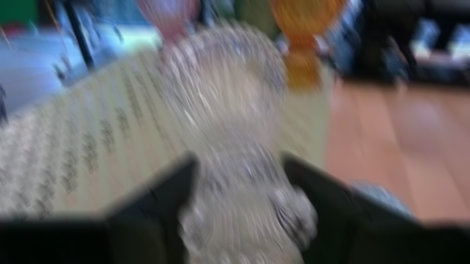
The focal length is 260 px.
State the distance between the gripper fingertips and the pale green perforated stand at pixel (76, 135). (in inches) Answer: 4.8
